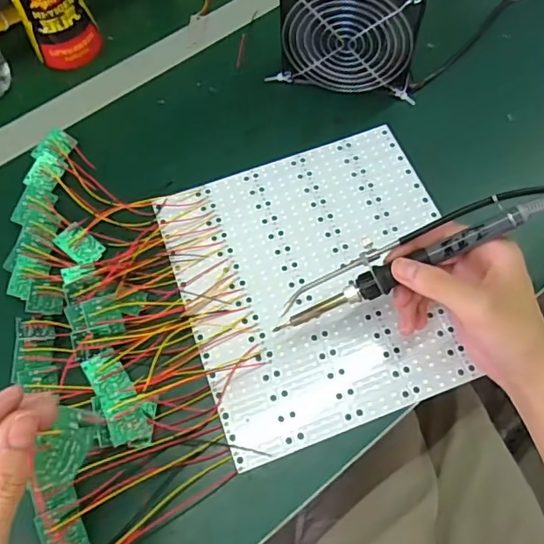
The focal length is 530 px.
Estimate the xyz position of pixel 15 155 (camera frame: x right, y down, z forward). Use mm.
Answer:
(-239, -109, 494)

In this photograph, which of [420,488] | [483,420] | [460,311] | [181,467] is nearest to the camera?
[460,311]

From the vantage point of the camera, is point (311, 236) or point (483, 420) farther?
point (483, 420)

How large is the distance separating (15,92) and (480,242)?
489mm

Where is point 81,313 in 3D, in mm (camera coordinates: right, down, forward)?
(-144, 31, 405)

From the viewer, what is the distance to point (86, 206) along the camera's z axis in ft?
1.524

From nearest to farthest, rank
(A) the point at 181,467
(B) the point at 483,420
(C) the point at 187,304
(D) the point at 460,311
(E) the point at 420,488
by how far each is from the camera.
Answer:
(D) the point at 460,311, (A) the point at 181,467, (C) the point at 187,304, (E) the point at 420,488, (B) the point at 483,420

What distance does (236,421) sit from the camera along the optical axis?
15.44 inches

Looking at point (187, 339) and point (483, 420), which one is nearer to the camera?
point (187, 339)

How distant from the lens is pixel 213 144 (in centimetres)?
51.5

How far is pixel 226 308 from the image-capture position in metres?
0.428

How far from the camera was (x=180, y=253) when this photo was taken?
1.476 ft

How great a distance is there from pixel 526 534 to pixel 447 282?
31.8 centimetres

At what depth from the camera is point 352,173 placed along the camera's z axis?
0.481 metres

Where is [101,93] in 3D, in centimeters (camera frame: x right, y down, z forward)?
(-17.0, -17.8, 52.5)

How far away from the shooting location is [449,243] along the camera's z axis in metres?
0.361

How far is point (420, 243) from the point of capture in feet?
1.236

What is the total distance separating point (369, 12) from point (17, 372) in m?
0.396

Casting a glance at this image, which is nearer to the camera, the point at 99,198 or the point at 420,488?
the point at 99,198

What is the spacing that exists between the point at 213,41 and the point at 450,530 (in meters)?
0.548

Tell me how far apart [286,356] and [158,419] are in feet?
0.340

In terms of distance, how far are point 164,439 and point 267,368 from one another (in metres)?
0.089

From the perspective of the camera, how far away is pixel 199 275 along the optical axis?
44.2 centimetres
